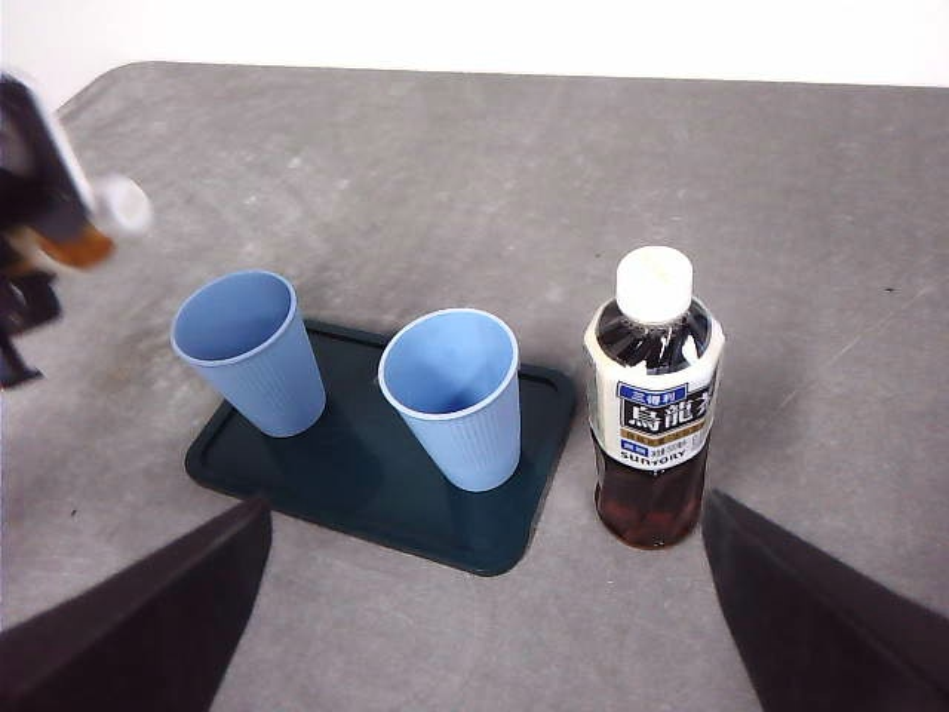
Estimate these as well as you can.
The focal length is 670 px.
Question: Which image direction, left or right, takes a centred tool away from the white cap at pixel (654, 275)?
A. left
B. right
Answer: A.

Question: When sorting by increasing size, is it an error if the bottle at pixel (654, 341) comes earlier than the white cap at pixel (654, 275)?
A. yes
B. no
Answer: A.

